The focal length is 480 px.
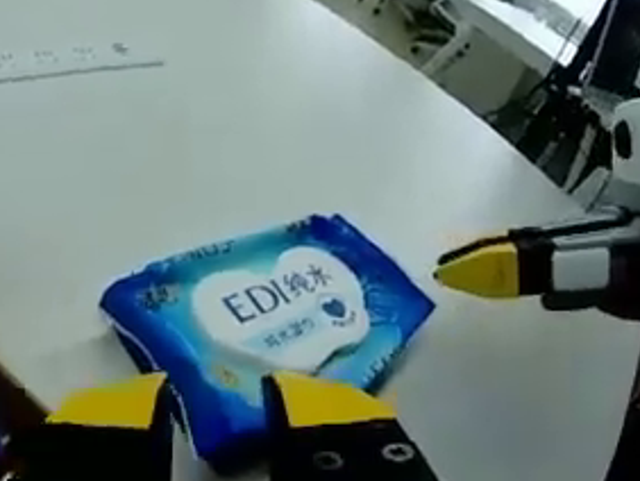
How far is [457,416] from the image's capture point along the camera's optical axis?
0.973 ft

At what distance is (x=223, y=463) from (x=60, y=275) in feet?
0.453

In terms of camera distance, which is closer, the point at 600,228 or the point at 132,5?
the point at 600,228

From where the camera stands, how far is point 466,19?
6.615 feet

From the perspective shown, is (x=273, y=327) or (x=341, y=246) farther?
(x=341, y=246)

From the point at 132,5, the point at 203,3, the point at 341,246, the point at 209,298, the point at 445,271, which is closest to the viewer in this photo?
the point at 209,298

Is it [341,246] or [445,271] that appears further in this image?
[341,246]

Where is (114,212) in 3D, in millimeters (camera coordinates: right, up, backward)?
(-133, 17, -292)

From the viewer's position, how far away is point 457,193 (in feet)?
1.640

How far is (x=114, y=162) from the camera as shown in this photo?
32.3 centimetres

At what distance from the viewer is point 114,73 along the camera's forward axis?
0.400 metres

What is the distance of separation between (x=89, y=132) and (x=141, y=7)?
0.286m

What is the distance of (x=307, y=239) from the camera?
0.307m

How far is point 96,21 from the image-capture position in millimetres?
455

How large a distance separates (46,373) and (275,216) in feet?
0.663

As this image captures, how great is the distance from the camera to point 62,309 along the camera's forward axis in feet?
0.756

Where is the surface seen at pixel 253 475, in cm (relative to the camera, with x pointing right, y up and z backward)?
(-2.8, -11.9, -21.9)

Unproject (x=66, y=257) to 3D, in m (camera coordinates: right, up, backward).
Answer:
(-0.146, -0.014, -0.253)

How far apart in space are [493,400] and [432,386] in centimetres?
5.6

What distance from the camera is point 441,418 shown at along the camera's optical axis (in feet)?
0.955

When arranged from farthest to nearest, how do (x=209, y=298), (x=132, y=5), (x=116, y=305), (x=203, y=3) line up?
(x=203, y=3) → (x=132, y=5) → (x=209, y=298) → (x=116, y=305)

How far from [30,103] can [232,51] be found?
266mm

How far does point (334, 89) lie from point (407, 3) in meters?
4.044
